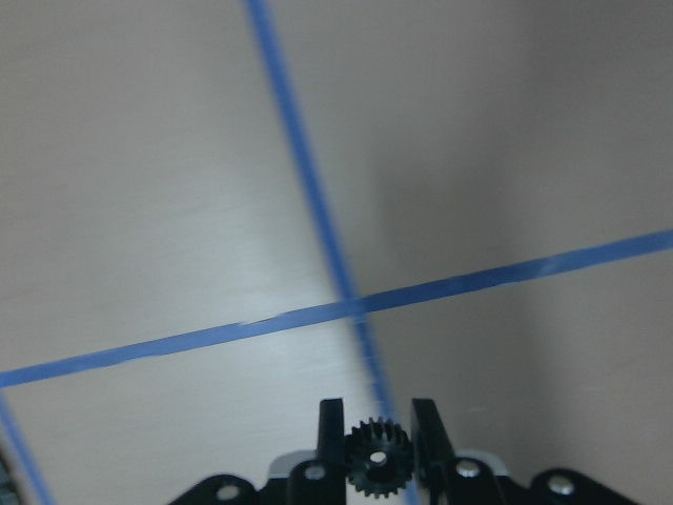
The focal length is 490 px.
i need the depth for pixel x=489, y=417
about 275 mm
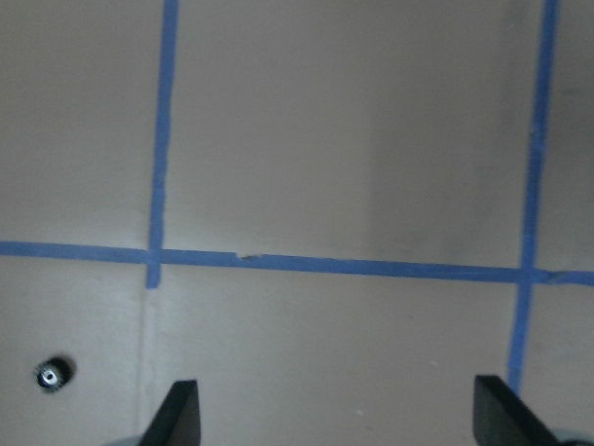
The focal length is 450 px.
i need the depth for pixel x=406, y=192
about 296 mm
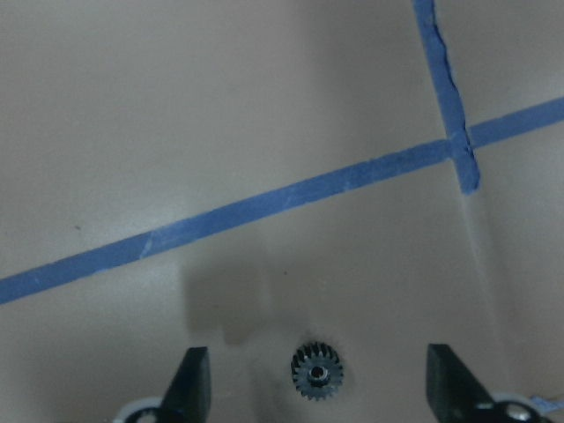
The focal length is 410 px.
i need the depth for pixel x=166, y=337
about 176 mm
